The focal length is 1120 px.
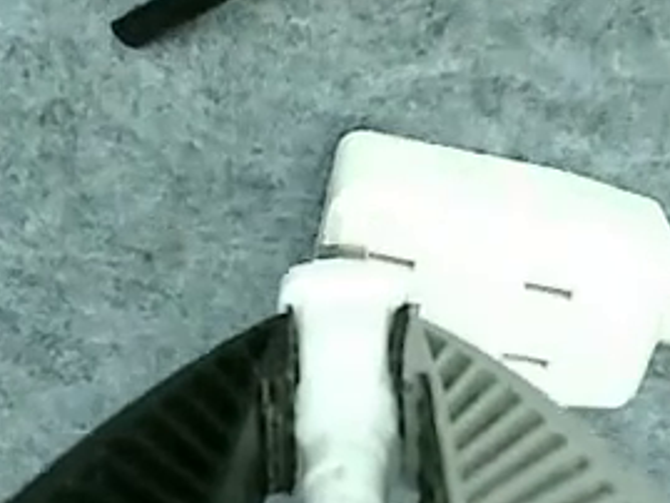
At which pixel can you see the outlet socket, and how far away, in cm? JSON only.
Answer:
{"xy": [531, 255], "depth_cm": 15.0}

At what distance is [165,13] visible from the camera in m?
0.153

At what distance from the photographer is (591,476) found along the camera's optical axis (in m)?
0.103

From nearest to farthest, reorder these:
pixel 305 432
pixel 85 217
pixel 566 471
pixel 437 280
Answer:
pixel 566 471 < pixel 305 432 < pixel 437 280 < pixel 85 217

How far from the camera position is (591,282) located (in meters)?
0.151

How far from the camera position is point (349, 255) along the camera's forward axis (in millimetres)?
149

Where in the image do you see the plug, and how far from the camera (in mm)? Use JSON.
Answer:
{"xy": [339, 434], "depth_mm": 127}

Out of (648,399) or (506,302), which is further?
(648,399)

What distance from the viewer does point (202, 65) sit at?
0.161m

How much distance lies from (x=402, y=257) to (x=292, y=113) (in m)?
0.030

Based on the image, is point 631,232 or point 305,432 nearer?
point 305,432

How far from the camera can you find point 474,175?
157mm

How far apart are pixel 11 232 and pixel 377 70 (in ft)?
0.204

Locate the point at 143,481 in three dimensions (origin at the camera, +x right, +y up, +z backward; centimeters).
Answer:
(-1.8, -2.1, -10.5)

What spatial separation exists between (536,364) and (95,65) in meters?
0.076

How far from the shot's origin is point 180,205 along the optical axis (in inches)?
6.75

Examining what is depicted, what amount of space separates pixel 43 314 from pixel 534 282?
3.13 inches

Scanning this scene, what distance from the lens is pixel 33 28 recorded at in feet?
0.522

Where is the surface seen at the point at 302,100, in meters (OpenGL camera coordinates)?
(-0.005, 0.022, -0.162)
